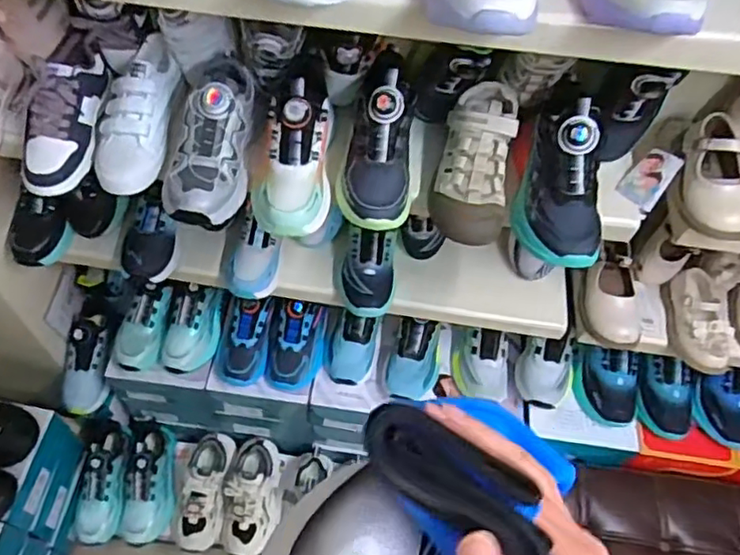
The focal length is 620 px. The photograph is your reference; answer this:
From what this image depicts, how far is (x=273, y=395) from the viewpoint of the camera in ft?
4.002

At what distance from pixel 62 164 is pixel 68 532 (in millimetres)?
889

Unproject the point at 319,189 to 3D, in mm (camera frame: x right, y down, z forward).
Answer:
(-64, -110, 776)

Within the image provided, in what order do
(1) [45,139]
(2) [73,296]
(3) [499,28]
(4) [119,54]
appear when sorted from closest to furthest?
(3) [499,28] < (1) [45,139] < (4) [119,54] < (2) [73,296]

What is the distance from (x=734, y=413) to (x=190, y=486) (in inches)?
42.83

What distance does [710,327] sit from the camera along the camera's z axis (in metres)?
1.059

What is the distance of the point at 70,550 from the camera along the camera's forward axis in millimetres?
1296

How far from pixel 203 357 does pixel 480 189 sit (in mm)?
692

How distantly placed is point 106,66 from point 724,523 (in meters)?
1.295

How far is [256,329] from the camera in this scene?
1.215m

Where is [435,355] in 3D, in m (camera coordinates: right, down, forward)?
(0.130, 0.157, 1.263)

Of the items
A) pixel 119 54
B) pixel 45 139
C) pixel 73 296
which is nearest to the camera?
pixel 45 139

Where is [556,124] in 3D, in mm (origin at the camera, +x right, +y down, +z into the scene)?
(227, -187, 780)

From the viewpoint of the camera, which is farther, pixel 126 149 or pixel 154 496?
pixel 154 496

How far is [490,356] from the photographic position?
1.228 meters

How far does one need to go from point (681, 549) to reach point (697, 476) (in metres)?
0.142

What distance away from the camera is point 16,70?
2.759 feet

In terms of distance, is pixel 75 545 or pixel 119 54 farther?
pixel 75 545

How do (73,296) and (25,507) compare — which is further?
(73,296)

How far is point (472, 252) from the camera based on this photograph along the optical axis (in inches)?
44.05

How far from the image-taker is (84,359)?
1.288 metres

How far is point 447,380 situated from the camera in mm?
1263

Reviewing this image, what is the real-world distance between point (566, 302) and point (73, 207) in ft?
2.833
